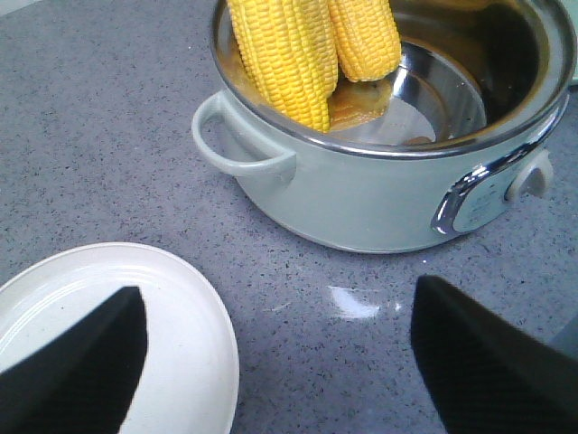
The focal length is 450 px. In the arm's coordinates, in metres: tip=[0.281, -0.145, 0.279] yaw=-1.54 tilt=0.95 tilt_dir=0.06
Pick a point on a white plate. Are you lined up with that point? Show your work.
White plate: at (187, 389)
Where the gripper would land if lowered vertically: (283, 415)
Gap right in the picture ≈ -0.063 m
Gap up in the picture ≈ 0.015 m
Picture right, in the arm's axes = (cos(yaw), sin(yaw)) = (cos(-1.54), sin(-1.54)) = (0.031, -1.000)
Picture up, in the arm's axes = (-sin(yaw), cos(yaw)) = (1.000, 0.031)
Move = gap right × picture right + gap up × picture up = -0.063 × (0.031, -1.000) + 0.015 × (1.000, 0.031) = (0.013, 0.063) m
Target = tip + move = (0.281, -0.145) + (0.013, 0.063) = (0.294, -0.082) m
Length of the move = √(0.013² + 0.063²) = 0.064 m
Lined up (within 0.02 m)? 0.064 ≥ 0.02, so no
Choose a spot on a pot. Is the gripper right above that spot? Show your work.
Pot: at (410, 180)
Where the gripper would land if lowered vertically: (283, 415)
Gap right in the picture ≈ 0.073 m
Gap up in the picture ≈ 0.106 m
Picture right, in the arm's axes = (cos(yaw), sin(yaw)) = (cos(-1.54), sin(-1.54)) = (0.031, -1.000)
Picture up, in the arm's axes = (-sin(yaw), cos(yaw)) = (1.000, 0.031)
Move = gap right × picture right + gap up × picture up = 0.073 × (0.031, -1.000) + 0.106 × (1.000, 0.031) = (0.108, -0.070) m
Target = tip + move = (0.281, -0.145) + (0.108, -0.070) = (0.389, -0.215) m
Length of the move = √(0.108² + (-0.070)²) = 0.129 m
Lined up (within 0.02 m)? 0.129 ≥ 0.02, so no
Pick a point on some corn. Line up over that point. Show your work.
Corn: at (368, 42)
Where the gripper would land if lowered vertically: (283, 415)
Gap right in the picture ≈ 0.067 m
Gap up in the picture ≈ 0.248 m
Picture right, in the arm's axes = (cos(yaw), sin(yaw)) = (cos(-1.54), sin(-1.54)) = (0.031, -1.000)
Picture up, in the arm's axes = (-sin(yaw), cos(yaw)) = (1.000, 0.031)
Move = gap right × picture right + gap up × picture up = 0.067 × (0.031, -1.000) + 0.248 × (1.000, 0.031) = (0.250, -0.059) m
Target = tip + move = (0.281, -0.145) + (0.250, -0.059) = (0.531, -0.204) m
Length of the move = √(0.250² + (-0.059)²) = 0.257 m
Lined up before moving (within 0.02 m)? 0.257 ≥ 0.02, so no
